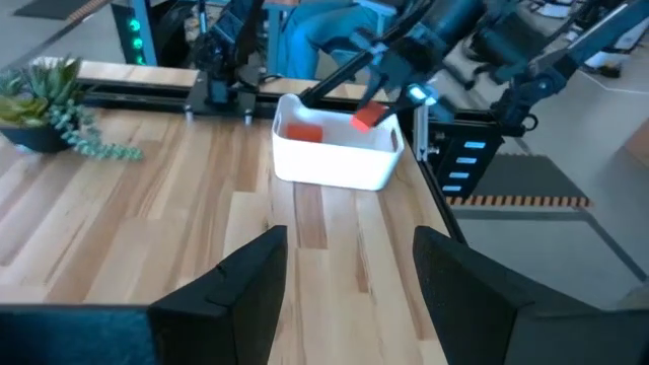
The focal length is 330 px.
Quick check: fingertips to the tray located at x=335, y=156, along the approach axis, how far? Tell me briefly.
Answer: Around 36.6 cm forward.
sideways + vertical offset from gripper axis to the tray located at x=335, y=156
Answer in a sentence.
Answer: It's 0.1 cm right and 6.8 cm down in the gripper's frame.
